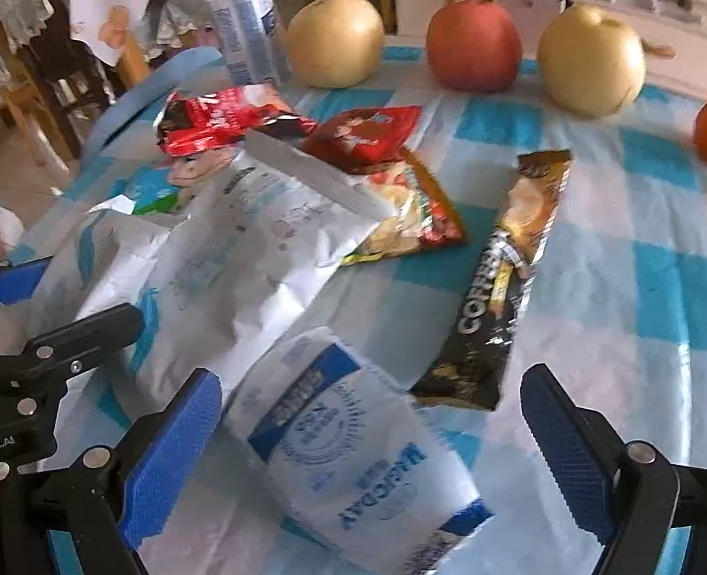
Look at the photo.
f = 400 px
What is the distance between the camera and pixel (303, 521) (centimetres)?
10.9 centimetres

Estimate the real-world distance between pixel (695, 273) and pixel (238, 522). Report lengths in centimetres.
23.3 centimetres

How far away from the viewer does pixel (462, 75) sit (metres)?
0.249 metres

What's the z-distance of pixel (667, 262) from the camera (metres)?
0.154 metres

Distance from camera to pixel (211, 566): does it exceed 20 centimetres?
no

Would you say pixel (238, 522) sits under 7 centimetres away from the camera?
no

